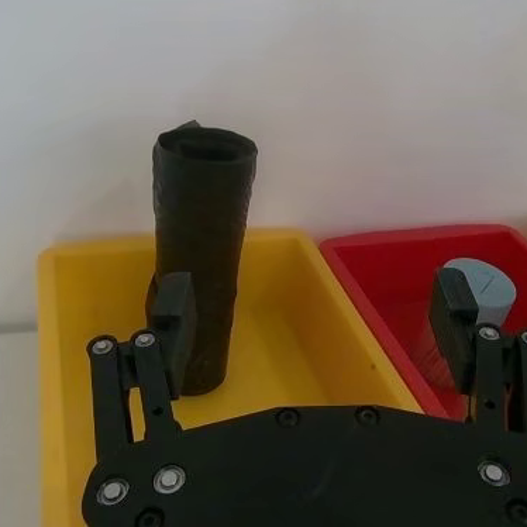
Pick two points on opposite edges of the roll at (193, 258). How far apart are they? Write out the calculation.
Real size ~ 4.7 cm
Edge pixels: (155, 255), (238, 262)
Apparent size = sqrt((238 - 155)**2 + (262 - 255)**2) = 83 px
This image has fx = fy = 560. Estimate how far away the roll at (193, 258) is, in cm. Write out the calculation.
Depth = focal length * real size / apparent size = 560 * 4.7 / 83 = 31.7 cm
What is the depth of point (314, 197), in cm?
42.0
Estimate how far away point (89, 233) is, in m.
0.384
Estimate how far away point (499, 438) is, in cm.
11.3
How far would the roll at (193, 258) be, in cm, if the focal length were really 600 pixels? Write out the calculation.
Depth = focal length * real size / apparent size = 600 * 4.7 / 83 = 34.0 cm
